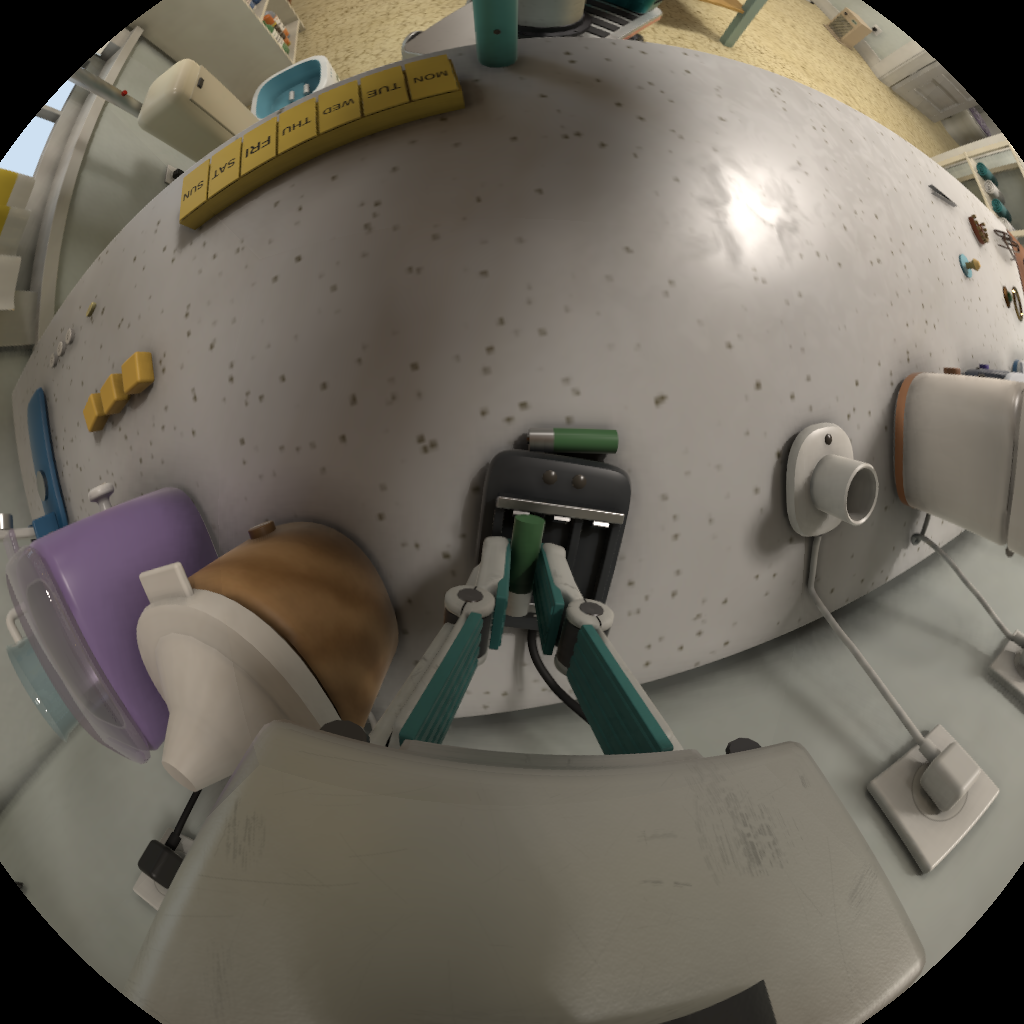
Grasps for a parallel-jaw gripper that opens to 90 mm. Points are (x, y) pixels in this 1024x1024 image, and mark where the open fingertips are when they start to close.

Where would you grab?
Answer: [[139, 345], [147, 403]]

